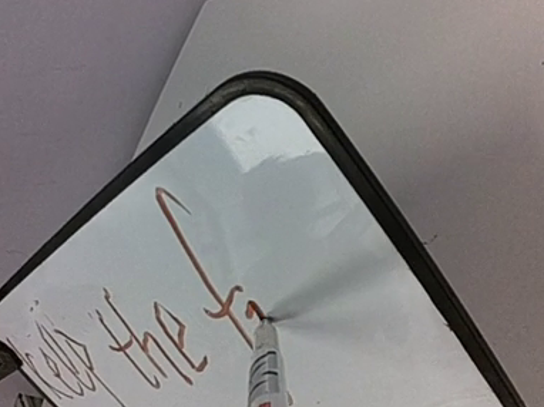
Give me the range from the camera to pixel column 343, row 64. A rough figure will do. 42cm
Along the viewing direction, how far away is pixel column 470, row 275? A rough figure will do. 26cm
which is nearer, pixel column 171, row 13 or pixel column 23, row 113 pixel column 23, row 113
So how far away from us is pixel column 254, row 148 in this picture? A rough figure will do. 14cm
Find out if pixel column 537, row 24 is farther than 11cm from the camera yes
Estimate how far from the lens pixel column 174, row 386 is. A rough figure will do. 22cm
